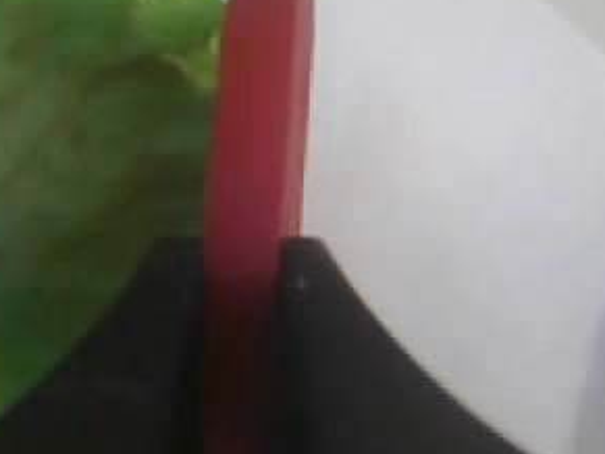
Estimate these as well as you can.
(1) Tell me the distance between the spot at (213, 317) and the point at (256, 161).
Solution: 17mm
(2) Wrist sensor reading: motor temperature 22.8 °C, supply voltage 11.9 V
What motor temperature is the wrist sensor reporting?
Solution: 22.8 °C
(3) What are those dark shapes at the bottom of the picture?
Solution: The gripper's fingers or jaws
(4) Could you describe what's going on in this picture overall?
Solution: This is a very blurry close-up of a long red strip running up the picture, with dark gripper jaws at the bottom. Mottled green fills the left side, and a plain whitish surface fills the right.
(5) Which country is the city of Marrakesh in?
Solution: Morocco
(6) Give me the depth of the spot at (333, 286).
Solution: 105mm
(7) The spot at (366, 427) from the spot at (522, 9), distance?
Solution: 161mm
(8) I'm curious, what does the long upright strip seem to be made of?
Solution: Possibly plastic, but it's too blurry to be sure
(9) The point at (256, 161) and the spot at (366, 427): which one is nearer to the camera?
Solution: the spot at (366, 427)
